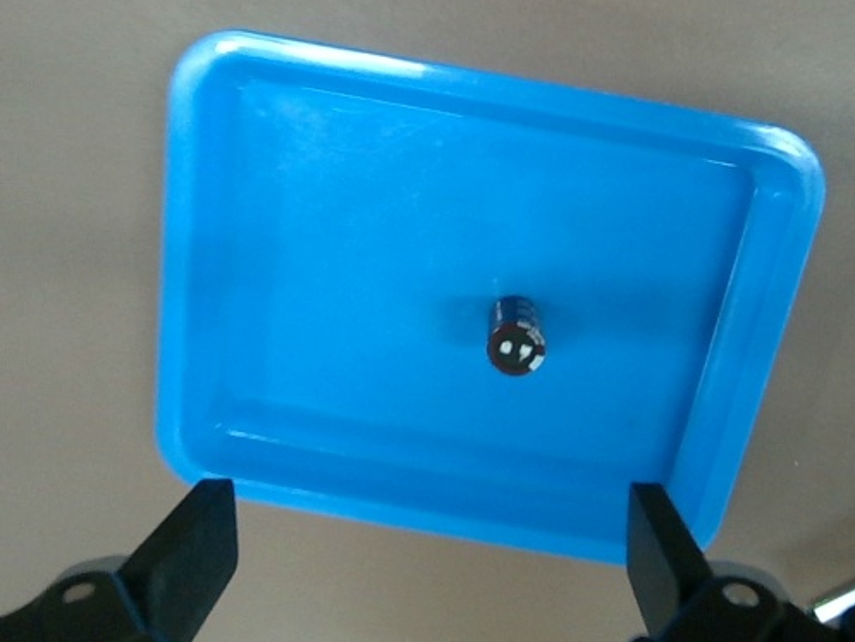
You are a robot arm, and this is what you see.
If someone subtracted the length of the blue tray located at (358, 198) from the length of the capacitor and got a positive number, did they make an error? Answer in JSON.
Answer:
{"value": "yes"}
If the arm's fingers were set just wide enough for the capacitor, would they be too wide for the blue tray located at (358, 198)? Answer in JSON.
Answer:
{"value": "no"}
